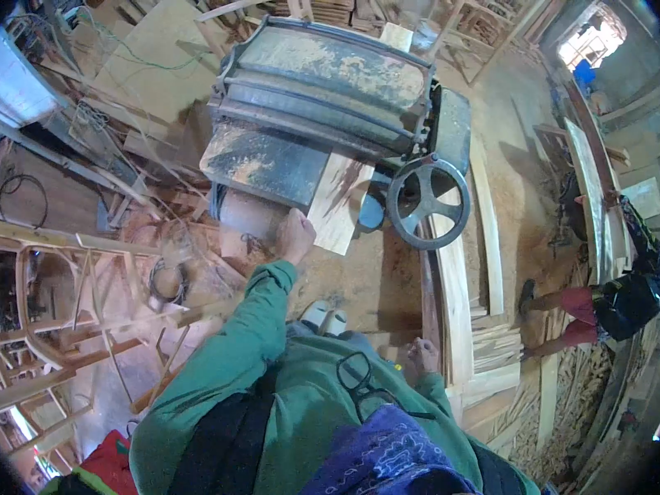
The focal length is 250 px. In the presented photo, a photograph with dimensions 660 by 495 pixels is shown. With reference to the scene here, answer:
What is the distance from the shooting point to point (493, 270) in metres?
1.373

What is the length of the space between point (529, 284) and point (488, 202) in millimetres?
720

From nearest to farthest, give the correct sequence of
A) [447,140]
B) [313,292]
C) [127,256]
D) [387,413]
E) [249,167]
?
[387,413]
[447,140]
[249,167]
[127,256]
[313,292]

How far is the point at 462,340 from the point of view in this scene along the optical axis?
1004mm

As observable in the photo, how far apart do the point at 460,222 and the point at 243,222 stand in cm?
81.4

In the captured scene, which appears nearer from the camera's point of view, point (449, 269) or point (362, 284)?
point (449, 269)

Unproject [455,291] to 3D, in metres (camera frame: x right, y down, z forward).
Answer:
(0.577, 0.205, 1.055)

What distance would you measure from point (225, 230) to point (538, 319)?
234.7 cm

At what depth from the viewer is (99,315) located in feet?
2.157

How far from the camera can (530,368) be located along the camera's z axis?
4.767 feet

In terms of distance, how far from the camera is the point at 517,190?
141.8 centimetres

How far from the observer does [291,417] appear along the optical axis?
196 millimetres

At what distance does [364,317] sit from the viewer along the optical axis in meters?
1.364

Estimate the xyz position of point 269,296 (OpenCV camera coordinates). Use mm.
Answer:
(-109, 88, 444)

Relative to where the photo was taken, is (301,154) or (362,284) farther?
(362,284)

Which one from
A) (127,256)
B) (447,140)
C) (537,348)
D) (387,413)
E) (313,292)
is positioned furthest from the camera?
(537,348)

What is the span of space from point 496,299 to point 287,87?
162.4 centimetres

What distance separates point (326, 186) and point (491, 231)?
4.285 ft

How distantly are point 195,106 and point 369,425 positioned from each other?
1402 millimetres

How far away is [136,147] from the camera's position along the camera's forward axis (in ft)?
2.870

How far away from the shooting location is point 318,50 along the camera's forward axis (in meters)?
0.533

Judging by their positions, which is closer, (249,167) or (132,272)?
(249,167)

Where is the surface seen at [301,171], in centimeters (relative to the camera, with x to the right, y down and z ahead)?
(-7.5, -20.2, 64.9)
